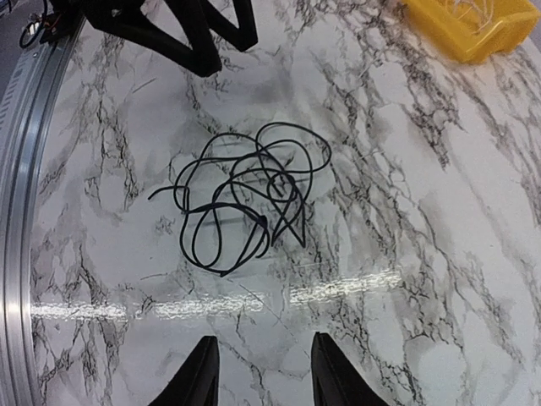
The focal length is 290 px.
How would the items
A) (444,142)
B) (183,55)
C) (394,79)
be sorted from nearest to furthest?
(183,55), (444,142), (394,79)

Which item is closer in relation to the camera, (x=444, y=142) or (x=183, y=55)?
(x=183, y=55)

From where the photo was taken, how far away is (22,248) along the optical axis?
0.214 meters

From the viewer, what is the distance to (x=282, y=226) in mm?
209

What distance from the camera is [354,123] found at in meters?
0.235

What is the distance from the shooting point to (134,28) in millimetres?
126

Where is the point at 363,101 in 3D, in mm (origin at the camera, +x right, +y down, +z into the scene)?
(90, -90, 243)

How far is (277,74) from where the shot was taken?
256 millimetres

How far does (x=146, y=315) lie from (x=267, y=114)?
0.188m

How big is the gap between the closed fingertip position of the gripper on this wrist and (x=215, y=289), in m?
0.109

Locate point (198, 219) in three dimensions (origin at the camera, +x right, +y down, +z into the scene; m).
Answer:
(-0.049, 0.014, 0.214)

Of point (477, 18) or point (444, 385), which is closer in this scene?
point (444, 385)

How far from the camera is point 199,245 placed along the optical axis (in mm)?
207

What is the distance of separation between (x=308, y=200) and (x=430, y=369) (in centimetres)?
16.3

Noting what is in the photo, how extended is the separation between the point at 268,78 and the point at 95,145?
0.575ft

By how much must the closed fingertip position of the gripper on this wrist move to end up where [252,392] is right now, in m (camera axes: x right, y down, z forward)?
(-0.009, 0.080, 0.078)

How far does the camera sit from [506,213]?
0.663 feet

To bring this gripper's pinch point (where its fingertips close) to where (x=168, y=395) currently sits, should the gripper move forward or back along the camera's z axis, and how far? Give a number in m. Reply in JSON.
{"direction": "back", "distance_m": 0.035}

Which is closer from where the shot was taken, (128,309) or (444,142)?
(128,309)

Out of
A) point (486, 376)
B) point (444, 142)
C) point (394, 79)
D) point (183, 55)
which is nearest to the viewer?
point (183, 55)

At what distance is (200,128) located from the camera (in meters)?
0.239

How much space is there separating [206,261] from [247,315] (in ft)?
0.157

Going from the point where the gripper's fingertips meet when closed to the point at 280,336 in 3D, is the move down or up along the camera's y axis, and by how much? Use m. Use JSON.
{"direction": "down", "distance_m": 0.040}

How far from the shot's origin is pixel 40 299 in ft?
0.642

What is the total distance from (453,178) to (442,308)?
109mm

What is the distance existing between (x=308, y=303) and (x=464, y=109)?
0.243 m

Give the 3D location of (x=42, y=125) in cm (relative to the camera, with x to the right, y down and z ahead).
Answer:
(-25.3, -8.6, 26.0)
